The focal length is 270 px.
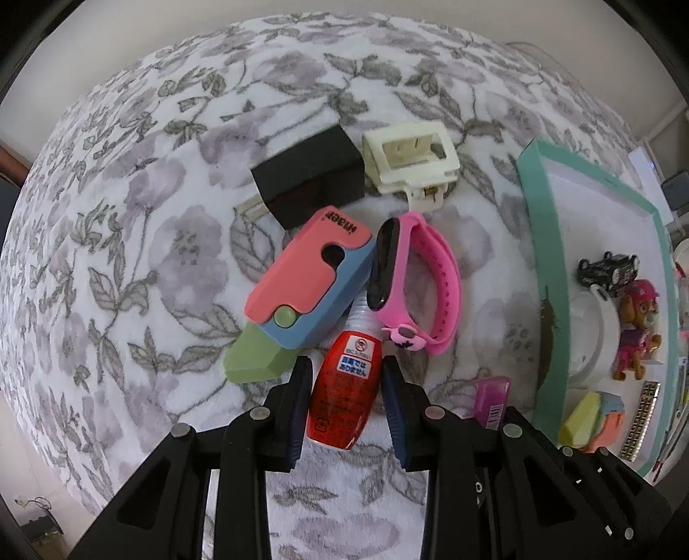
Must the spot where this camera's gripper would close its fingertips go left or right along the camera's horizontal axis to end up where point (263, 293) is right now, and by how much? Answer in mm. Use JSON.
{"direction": "left", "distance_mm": 38}

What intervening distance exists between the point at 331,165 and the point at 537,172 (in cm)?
13.6

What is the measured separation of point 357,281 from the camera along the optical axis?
0.408 ft

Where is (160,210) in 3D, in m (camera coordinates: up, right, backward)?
(0.063, -0.135, -0.154)

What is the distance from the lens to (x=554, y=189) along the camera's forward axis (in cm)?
14.6

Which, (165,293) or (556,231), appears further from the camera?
(165,293)

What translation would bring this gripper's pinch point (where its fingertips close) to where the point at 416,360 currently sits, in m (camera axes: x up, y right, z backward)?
(0.000, 0.039, -0.005)

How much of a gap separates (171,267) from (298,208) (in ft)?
0.311

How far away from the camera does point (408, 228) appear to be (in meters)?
0.114

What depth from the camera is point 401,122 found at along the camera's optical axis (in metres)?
0.158

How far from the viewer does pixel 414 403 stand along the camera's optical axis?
85 mm

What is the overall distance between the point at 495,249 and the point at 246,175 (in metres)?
0.168

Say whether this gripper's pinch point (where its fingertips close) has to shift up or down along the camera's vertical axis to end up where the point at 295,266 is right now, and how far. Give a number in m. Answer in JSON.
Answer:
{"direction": "up", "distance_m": 0.049}

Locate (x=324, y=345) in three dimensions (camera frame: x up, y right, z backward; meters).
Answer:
(-0.026, -0.010, -0.137)

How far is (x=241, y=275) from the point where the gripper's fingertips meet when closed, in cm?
7.6

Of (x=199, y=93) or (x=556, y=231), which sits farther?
(x=199, y=93)

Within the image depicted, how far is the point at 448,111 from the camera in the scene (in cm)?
16.1

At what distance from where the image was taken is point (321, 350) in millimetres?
137

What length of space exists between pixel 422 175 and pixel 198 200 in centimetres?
14.4

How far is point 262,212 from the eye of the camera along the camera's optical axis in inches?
5.56

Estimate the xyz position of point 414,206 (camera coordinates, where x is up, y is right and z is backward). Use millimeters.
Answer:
(52, 40, -142)

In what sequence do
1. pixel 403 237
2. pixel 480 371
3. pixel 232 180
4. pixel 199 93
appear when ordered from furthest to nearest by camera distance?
1. pixel 199 93
2. pixel 232 180
3. pixel 480 371
4. pixel 403 237

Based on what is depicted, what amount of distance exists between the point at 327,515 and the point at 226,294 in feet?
0.488

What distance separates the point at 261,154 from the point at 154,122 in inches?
6.29

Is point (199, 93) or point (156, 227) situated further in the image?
point (199, 93)

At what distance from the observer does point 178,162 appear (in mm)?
158

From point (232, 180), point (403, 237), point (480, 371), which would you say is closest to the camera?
point (403, 237)
